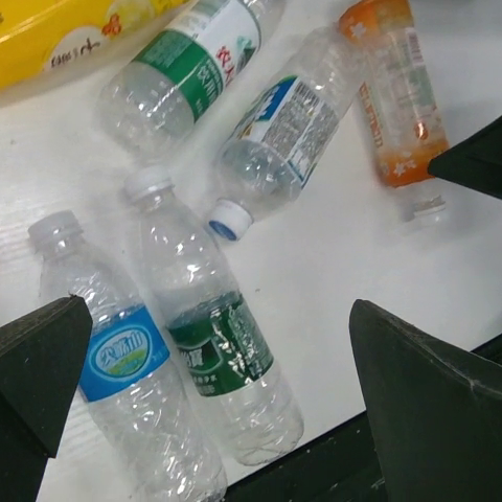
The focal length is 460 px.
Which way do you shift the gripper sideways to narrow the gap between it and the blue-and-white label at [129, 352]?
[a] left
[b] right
[a] left
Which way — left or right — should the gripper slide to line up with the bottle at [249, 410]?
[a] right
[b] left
[a] right
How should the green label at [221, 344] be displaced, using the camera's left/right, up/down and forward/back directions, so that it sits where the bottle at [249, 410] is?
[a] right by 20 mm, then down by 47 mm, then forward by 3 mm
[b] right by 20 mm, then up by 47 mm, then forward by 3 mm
[a] right by 20 mm, then down by 47 mm, then forward by 3 mm
